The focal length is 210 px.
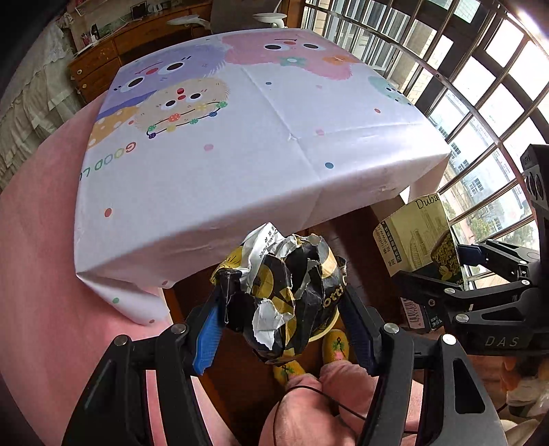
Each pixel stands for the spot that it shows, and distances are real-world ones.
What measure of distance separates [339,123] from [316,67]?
218mm

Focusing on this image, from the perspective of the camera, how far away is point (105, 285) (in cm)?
23.6

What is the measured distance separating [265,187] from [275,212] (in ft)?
0.12

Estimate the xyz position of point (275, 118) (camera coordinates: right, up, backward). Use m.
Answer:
(-0.005, 0.171, -0.281)

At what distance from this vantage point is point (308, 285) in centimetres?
9.5

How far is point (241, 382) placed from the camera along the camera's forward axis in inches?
30.81

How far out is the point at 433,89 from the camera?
44.3 centimetres

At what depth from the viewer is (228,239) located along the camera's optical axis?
0.899 ft

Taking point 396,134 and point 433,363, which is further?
point 396,134

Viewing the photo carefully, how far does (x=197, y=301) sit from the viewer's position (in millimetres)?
878

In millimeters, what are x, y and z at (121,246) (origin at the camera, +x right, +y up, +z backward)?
(-194, -15, -208)

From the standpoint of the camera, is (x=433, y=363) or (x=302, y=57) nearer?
(x=433, y=363)

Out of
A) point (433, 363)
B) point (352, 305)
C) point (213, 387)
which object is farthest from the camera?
point (213, 387)

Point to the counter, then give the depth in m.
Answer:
[240,154], 0.256 m

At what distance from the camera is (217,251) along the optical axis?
0.29 m

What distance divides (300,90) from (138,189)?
1.025 ft

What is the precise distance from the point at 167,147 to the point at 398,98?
46.7cm

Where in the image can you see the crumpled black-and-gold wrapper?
(292, 274)

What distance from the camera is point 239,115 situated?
0.28 metres
